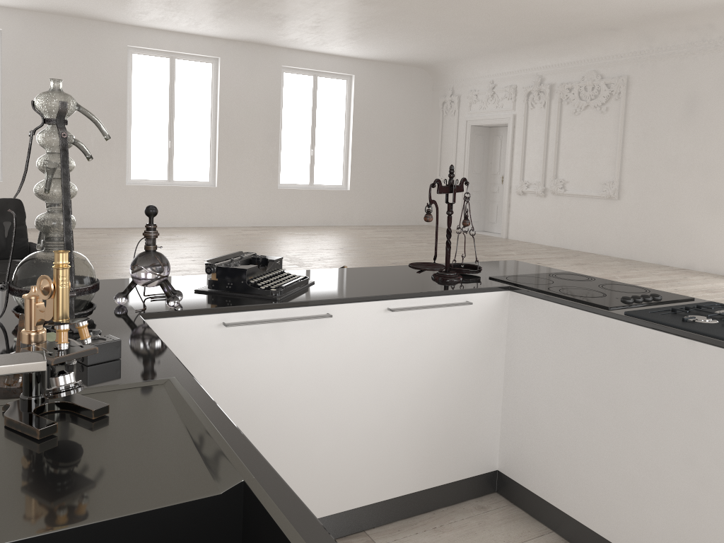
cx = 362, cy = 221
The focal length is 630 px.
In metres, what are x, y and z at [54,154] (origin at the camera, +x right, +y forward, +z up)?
(-0.82, 1.67, 0.18)

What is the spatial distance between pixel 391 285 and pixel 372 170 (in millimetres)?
12373

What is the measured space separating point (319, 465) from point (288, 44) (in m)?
11.7

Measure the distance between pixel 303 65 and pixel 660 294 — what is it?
11961 millimetres

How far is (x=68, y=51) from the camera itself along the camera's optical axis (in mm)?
11282

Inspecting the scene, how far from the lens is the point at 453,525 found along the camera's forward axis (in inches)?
93.6

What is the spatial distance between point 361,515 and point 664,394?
1.14 meters

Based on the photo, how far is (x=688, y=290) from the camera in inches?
308

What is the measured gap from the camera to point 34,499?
0.83m

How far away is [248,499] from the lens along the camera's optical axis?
2.85 feet

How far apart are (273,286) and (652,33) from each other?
987 centimetres

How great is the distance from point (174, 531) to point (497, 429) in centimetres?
199

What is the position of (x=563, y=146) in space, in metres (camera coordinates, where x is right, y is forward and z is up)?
(3.82, 11.83, 1.43)

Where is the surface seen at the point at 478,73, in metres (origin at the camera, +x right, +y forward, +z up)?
(2.58, 13.86, 3.29)

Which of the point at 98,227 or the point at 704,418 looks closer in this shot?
the point at 704,418

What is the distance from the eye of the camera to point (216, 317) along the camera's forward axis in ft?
6.39

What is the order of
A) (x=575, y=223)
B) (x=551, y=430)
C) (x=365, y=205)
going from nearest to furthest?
(x=551, y=430), (x=575, y=223), (x=365, y=205)

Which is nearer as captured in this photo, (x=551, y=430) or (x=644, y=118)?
(x=551, y=430)

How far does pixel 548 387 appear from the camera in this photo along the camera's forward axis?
7.81ft

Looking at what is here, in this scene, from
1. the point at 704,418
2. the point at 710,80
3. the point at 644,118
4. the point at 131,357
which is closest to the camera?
the point at 131,357

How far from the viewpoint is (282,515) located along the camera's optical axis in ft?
2.63

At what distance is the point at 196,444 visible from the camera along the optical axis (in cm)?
101

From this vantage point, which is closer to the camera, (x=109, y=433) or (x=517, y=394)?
(x=109, y=433)
